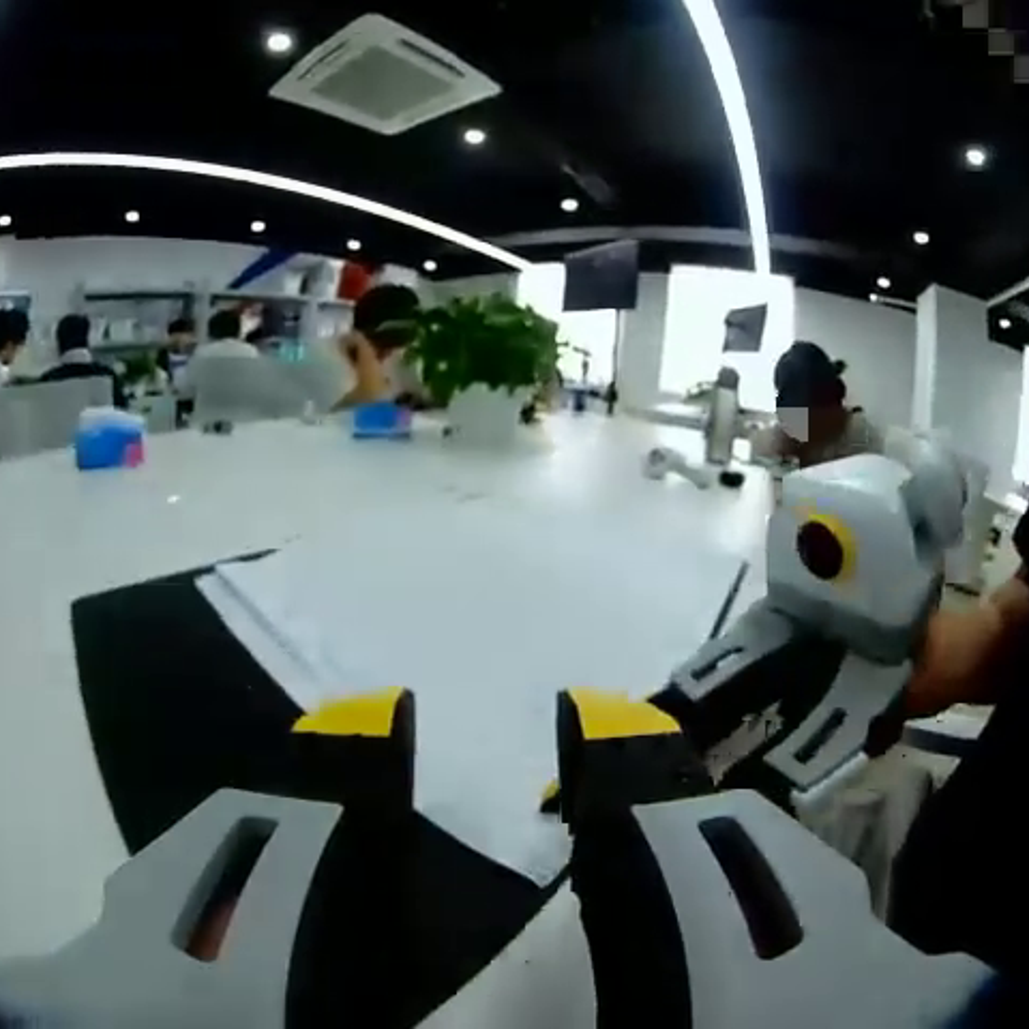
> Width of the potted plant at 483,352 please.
25.7 centimetres
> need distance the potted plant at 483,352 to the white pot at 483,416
13.1 centimetres
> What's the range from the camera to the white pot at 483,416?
85.7 centimetres
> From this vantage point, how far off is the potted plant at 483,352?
77.6 centimetres
